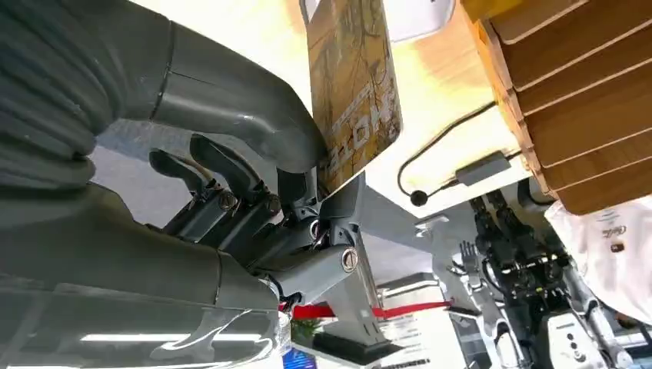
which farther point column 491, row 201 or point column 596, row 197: point column 491, row 201
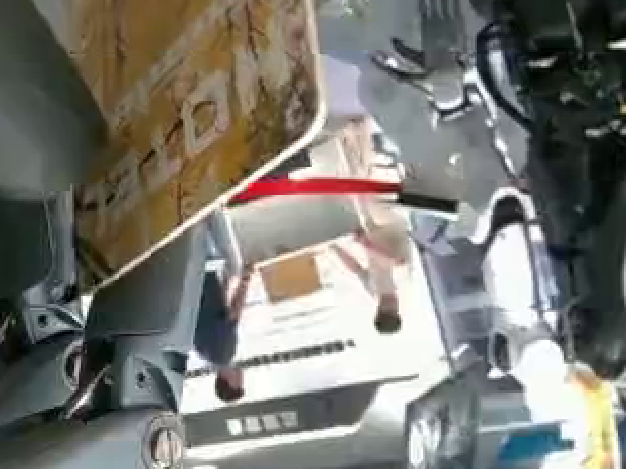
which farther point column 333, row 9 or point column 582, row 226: point column 333, row 9
